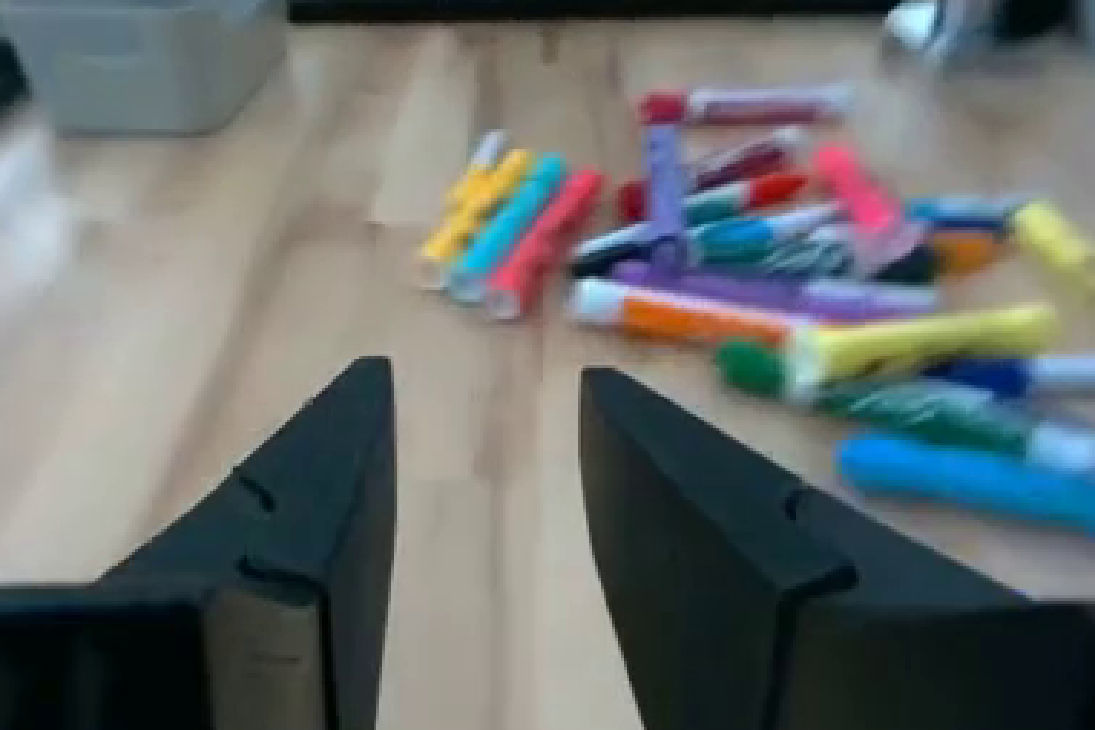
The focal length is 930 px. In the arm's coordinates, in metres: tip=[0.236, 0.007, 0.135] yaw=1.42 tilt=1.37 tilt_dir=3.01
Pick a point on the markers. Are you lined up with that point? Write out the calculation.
Markers: at (780, 262)
Spot straight below the gripper: below the image
Error right in the image ≈ 0.145 m
Error up in the image ≈ 0.277 m
Image right, in the arm's axes = (cos(yaw), sin(yaw)) = (cos(1.42), sin(1.42)) = (0.150, 0.989)
Image up, in the arm's axes = (-sin(yaw), cos(yaw)) = (-0.989, 0.150)
Move = error right × image right + error up × image up = 0.145 × (0.150, 0.989) + 0.277 × (-0.989, 0.150) = (-0.252, 0.185) m
Target = tip + move = (0.236, 0.007) + (-0.252, 0.185) = (-0.016, 0.192) m
Distance to move = √((-0.252)² + 0.185²) = 0.313 m
Lined up (within 0.02 m)? 0.313 ≥ 0.02, so no
